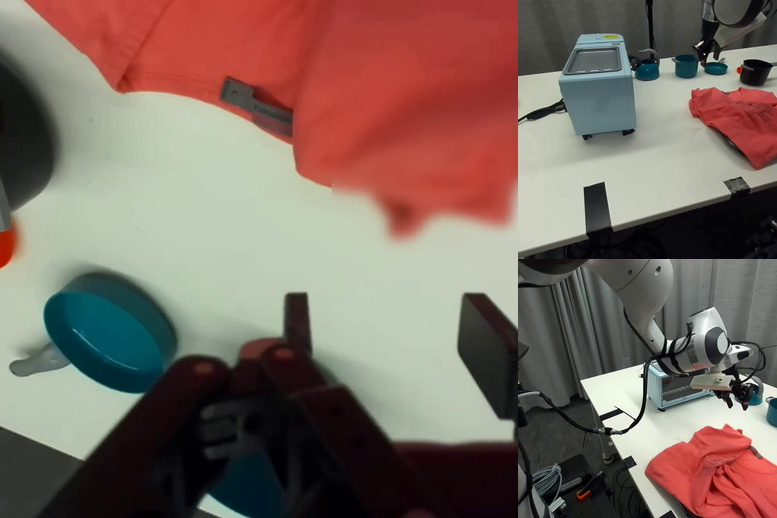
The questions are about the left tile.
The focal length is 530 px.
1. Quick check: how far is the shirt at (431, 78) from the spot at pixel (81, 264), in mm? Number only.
317
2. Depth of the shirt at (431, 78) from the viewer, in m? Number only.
0.243
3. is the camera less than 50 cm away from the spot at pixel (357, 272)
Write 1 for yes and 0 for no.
1
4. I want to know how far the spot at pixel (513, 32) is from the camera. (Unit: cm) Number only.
22.6
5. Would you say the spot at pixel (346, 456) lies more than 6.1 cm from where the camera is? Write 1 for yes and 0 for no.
1
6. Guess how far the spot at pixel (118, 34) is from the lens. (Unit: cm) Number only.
30.2
